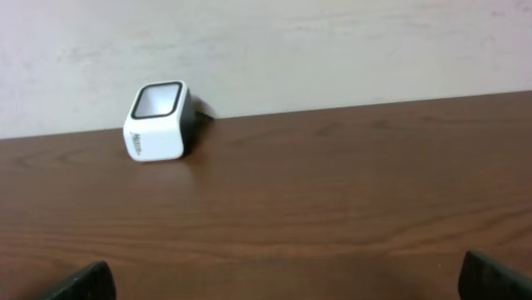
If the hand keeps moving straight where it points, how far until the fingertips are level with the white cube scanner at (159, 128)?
Roughly 37.7 cm ahead of the tips.
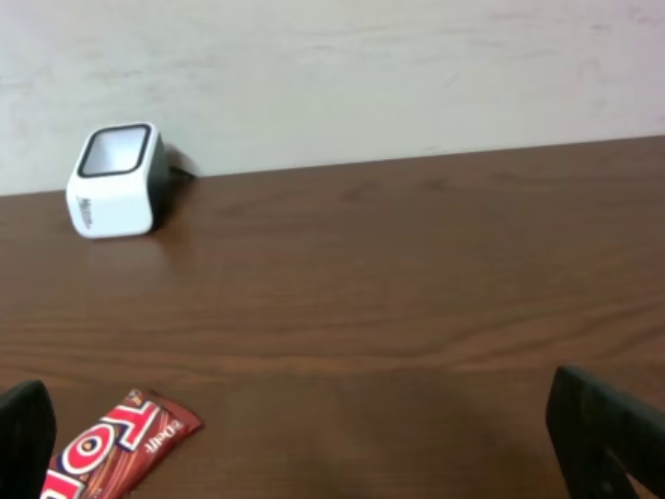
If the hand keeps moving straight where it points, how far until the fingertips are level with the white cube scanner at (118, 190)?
Roughly 37.8 cm ahead of the tips.
